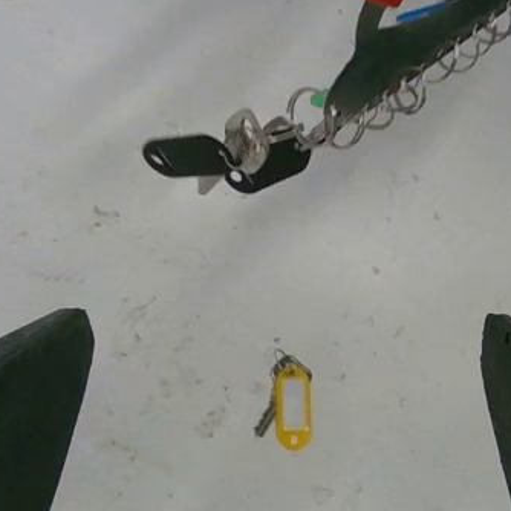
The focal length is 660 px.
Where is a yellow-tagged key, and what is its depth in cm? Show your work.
Position in the image: (294, 418)
Edges: (292, 360), (295, 450)
Size in the image = sqrt((295 - 292)**2 + (450 - 360)**2) = 90 px
Physical size ~ 5.3 cm
Depth = focal length * physical size / size in the image = 660 * 5.3 / 90 = 38.9 cm
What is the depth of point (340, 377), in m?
0.423
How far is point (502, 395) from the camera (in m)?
0.133
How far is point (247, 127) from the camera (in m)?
0.277
